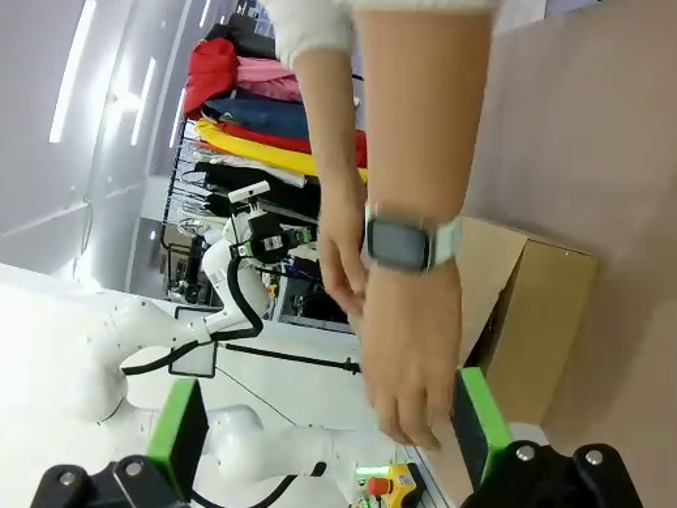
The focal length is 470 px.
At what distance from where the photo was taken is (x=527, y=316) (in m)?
0.37

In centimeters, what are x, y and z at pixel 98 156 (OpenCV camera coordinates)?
(-224.5, -91.5, 396.0)

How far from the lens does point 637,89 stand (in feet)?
1.13

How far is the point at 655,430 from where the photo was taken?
274mm

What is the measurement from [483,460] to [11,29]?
2866 mm

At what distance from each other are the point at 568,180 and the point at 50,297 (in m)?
1.94

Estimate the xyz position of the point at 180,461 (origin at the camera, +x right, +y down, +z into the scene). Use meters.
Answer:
(-0.039, 0.053, 0.107)

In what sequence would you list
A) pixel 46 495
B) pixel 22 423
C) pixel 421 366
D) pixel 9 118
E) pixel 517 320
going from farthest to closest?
pixel 9 118
pixel 22 423
pixel 517 320
pixel 421 366
pixel 46 495

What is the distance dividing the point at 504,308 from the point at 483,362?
0.05 m

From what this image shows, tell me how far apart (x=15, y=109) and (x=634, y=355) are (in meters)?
3.03

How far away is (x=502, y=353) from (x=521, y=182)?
23.3 cm

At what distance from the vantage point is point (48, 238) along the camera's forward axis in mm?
3193

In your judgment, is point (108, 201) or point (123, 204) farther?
point (123, 204)

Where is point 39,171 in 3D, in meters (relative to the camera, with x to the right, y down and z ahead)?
(-2.087, -0.572, 2.806)

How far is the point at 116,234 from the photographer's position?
5114 millimetres

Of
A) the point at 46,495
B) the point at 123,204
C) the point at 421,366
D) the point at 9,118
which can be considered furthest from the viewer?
the point at 123,204

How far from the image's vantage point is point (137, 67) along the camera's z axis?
4.43m

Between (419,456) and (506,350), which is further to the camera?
(419,456)

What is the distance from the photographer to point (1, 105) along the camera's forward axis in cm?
206.8

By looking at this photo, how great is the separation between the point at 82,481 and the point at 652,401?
359mm

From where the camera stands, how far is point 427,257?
0.30 meters

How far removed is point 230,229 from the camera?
87.3 centimetres

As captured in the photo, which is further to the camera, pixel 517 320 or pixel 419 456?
pixel 419 456
